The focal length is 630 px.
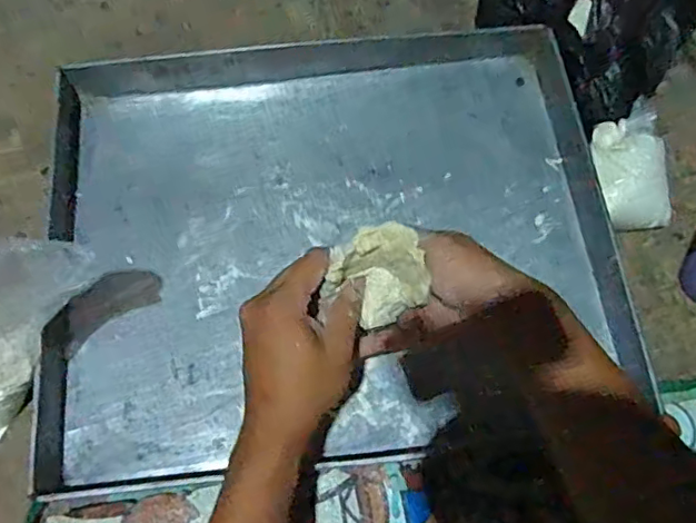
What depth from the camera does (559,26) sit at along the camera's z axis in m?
0.67

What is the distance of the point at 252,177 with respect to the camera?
637 millimetres

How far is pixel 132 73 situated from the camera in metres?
0.65

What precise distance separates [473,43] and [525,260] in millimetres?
249

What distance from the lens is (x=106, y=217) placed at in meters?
0.61

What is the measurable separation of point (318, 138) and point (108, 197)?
219mm

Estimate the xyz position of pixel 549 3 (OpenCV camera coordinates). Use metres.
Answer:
(0.216, -0.276, 0.670)

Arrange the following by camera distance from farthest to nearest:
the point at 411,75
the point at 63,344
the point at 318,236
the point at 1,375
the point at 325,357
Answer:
the point at 411,75
the point at 318,236
the point at 63,344
the point at 1,375
the point at 325,357

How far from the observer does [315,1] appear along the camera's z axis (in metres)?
0.72

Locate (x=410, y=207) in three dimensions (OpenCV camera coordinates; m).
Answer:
(0.063, -0.054, 0.631)

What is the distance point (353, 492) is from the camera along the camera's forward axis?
52.7 centimetres

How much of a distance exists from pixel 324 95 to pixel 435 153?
135 mm

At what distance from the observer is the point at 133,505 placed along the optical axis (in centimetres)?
51.1

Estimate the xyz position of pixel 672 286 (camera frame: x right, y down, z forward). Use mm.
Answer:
(317, 24, 612)

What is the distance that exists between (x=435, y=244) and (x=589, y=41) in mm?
380

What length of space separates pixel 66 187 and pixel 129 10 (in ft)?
0.80

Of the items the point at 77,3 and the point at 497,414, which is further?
the point at 77,3

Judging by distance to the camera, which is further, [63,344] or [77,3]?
[77,3]

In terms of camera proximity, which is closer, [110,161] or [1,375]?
[1,375]

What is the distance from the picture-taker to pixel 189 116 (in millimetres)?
654

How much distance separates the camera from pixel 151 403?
21.66 inches

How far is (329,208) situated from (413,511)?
0.29m

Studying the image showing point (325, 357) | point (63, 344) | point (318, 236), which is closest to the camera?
point (325, 357)
